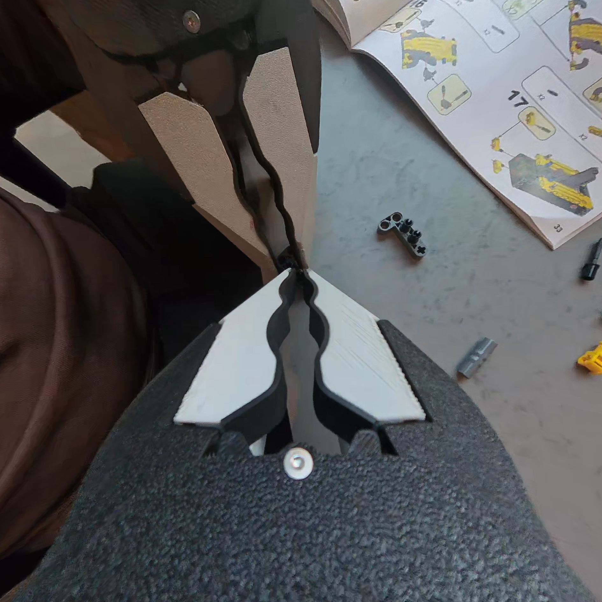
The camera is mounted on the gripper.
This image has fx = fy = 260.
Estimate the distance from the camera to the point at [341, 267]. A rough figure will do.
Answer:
around 6 inches
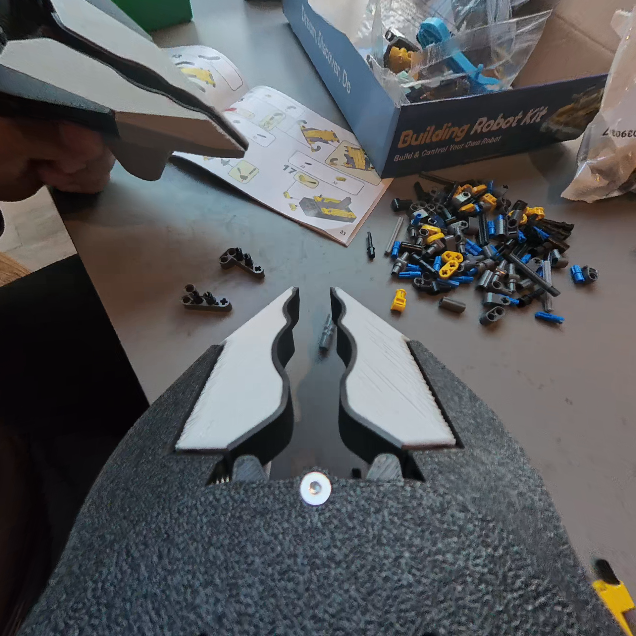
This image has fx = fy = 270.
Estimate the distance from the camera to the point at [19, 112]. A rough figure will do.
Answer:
around 5 inches
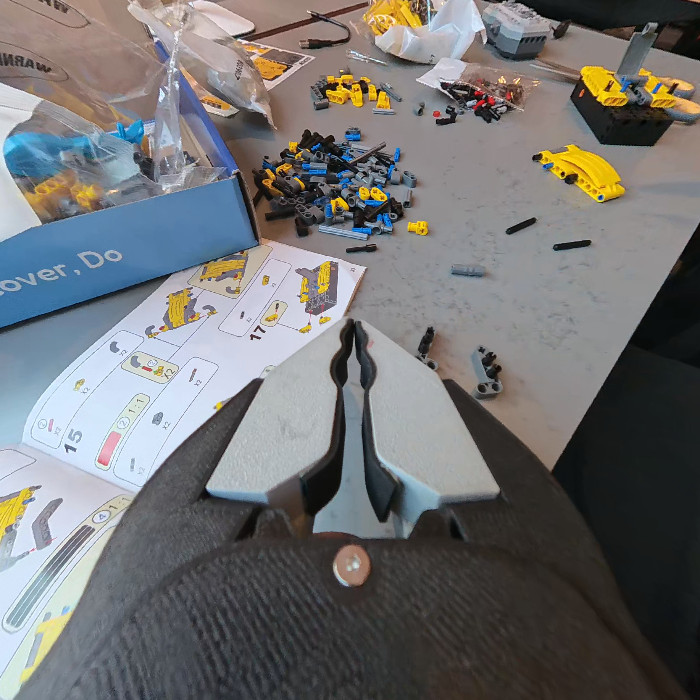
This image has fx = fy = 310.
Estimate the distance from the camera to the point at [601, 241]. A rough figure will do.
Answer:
around 10 inches
